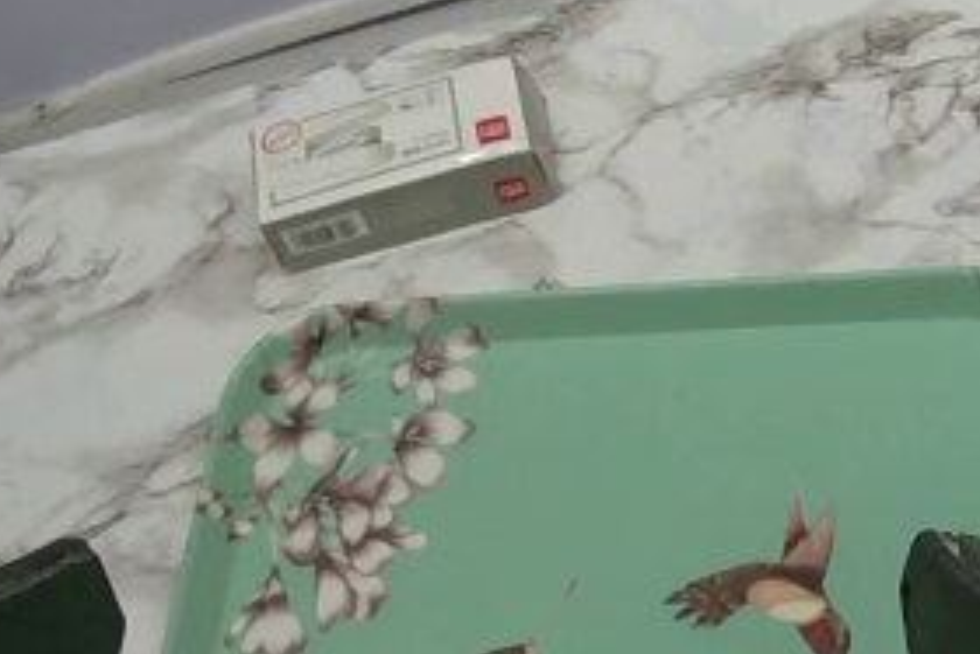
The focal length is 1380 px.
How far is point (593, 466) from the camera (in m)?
0.475
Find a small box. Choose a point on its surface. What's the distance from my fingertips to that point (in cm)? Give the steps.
Where the fingertips would meet: at (506, 566), depth ≈ 14.9 cm
Small box: at (446, 152), depth ≈ 52.4 cm
Forward = object depth - fingertip depth = 52.4 - 14.9 = 37.5 cm
Right of the fingertips ≈ -4.1 cm
Down from the fingertips ≈ -11.1 cm
Straight-line distance = √(forward² + right² + down²) = √(37.5² + (-4.1)² + (-11.1)²) = 39.3 cm
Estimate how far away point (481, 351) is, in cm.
51.0
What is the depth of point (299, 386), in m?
0.519
